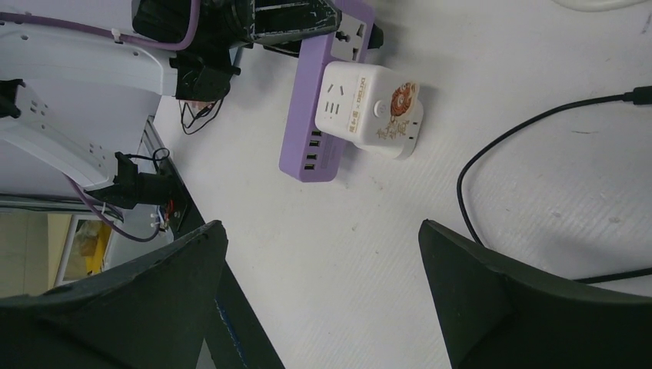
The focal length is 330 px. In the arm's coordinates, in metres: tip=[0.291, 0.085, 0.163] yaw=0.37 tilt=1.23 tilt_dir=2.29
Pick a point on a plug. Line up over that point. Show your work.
Plug: at (371, 111)
Spot straight below the gripper: (457, 234)
Gap right in the picture ~ -0.019 m
Gap up in the picture ~ 0.081 m
Picture right, in the arm's axes = (cos(yaw), sin(yaw)) = (cos(0.37), sin(0.37)) = (0.932, 0.362)
Picture up, in the arm's axes = (-sin(yaw), cos(yaw)) = (-0.362, 0.932)
Move = gap right * picture right + gap up * picture up = -0.019 * (0.932, 0.362) + 0.081 * (-0.362, 0.932) = (-0.047, 0.069) m
Goal = tip + move = (0.291, 0.085) + (-0.047, 0.069) = (0.244, 0.154) m
Distance to move = sqrt((-0.047)**2 + 0.069**2) = 0.083 m
Lined up before the move (within 0.02 m)? 0.083 >= 0.02, so no
